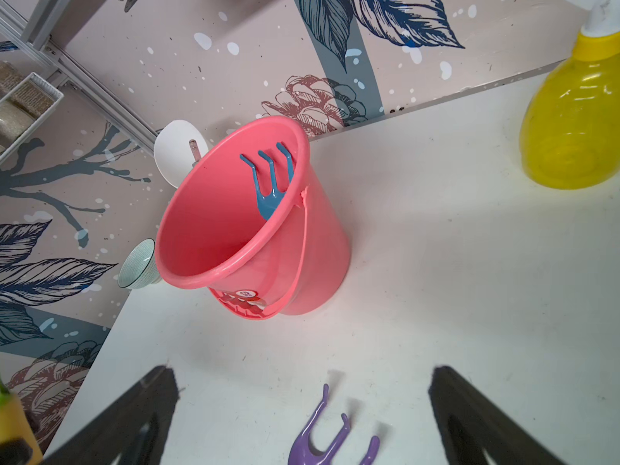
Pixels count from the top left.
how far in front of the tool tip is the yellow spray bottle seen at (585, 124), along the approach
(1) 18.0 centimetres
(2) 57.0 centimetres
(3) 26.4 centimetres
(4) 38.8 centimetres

1

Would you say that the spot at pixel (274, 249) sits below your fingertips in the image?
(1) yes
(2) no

2

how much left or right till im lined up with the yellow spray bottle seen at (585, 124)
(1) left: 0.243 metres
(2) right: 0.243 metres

2

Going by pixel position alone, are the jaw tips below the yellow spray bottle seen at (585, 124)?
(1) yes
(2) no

1

